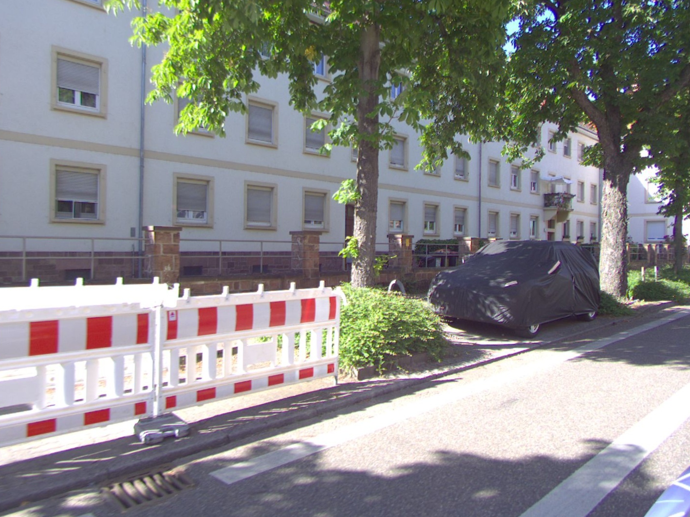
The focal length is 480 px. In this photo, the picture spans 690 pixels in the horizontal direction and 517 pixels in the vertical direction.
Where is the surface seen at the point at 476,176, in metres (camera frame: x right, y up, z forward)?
(7.36, 4.51, 28.01)

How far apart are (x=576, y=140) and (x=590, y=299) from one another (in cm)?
3133

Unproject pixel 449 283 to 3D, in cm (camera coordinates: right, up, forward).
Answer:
(187, -43, 901)

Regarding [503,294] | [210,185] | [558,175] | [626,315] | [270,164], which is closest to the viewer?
[503,294]

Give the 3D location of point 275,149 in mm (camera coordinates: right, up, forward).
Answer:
(-2620, 3956, 17906)

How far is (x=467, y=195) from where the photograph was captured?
1077 inches

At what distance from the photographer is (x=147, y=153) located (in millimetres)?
14372

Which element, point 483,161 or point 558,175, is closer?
point 483,161

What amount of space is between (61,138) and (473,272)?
11.3 m

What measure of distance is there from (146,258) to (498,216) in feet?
82.2

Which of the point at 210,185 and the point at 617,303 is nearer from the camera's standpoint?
the point at 617,303

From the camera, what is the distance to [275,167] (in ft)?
58.7

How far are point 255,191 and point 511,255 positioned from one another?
411 inches

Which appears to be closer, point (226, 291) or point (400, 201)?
point (226, 291)

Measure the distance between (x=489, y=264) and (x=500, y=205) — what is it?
71.6ft

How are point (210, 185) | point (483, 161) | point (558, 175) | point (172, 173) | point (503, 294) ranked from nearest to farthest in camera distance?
point (503, 294), point (172, 173), point (210, 185), point (483, 161), point (558, 175)

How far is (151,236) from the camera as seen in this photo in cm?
870

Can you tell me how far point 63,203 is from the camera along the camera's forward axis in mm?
12909

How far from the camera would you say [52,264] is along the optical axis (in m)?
12.6

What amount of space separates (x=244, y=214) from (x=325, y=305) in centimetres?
1227

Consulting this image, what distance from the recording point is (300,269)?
1126 centimetres

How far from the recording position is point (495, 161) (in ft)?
97.6

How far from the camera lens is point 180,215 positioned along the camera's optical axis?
15441mm
